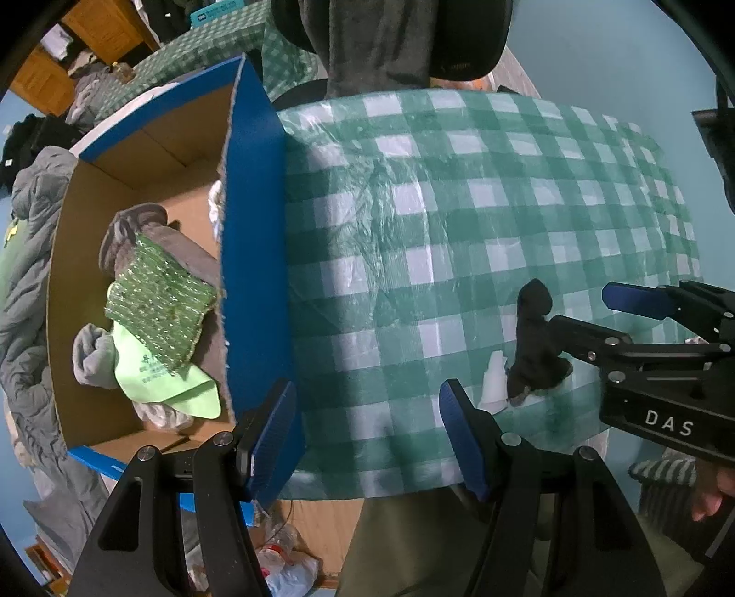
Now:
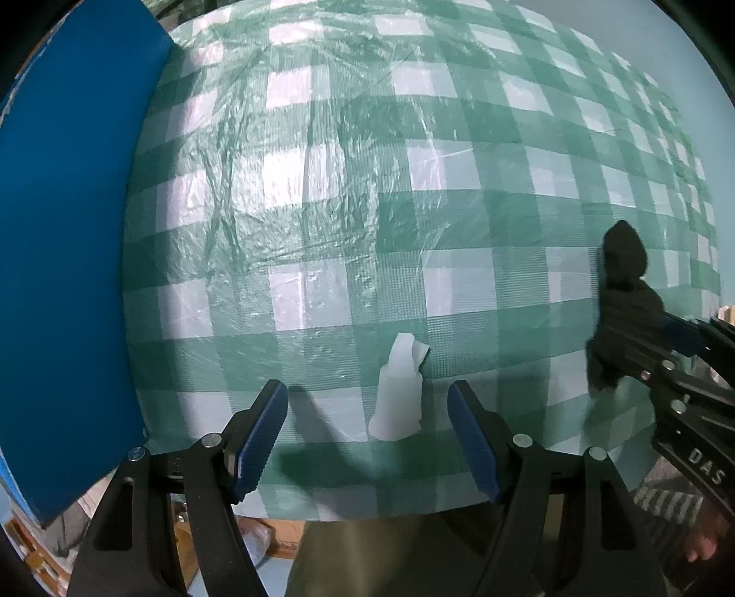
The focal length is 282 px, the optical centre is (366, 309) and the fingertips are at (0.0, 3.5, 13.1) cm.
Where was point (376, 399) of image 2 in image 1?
[482, 391]
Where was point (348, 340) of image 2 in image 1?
[465, 359]
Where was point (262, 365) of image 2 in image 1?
[414, 381]
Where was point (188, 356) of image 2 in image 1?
[359, 381]
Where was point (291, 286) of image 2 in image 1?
[432, 331]
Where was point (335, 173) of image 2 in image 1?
[450, 263]
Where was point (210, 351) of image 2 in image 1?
[377, 375]
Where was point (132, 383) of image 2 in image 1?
[299, 408]
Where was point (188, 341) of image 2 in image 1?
[361, 370]
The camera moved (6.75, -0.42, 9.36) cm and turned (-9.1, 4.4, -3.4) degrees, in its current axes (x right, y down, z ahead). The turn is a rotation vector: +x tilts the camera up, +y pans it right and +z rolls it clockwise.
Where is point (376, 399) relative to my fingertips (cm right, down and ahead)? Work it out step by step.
In image 1: (482, 391)
Lens distortion: too large to triangulate
Depth by eye ≈ 12.6 cm
Right of the camera ≈ 0.5 cm
Down from the camera ≈ 4.2 cm
From the fingertips = (right, down, depth) − fingertips = (0.5, 4.2, 12.6) − (0.0, 3.5, 13.1) = (0.5, 0.7, -0.5) cm
Between the fingers? yes
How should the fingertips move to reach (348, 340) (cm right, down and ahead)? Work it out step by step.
In image 1: (465, 359)
Lens distortion: too large to triangulate
Depth by eye ≈ 12.4 cm
Right of the camera = (x − centre x) × depth ÷ focal length = (348 − 366) × 12.4 ÷ 282 = -0.8 cm
Down from the camera = (y − centre y) × depth ÷ focal length = (340 − 309) × 12.4 ÷ 282 = 1.4 cm
From the fingertips = (right, down, depth) − fingertips = (-0.8, 1.4, 12.4) − (0.0, 3.5, 13.1) = (-0.8, -2.1, -0.7) cm
Between the fingers? no
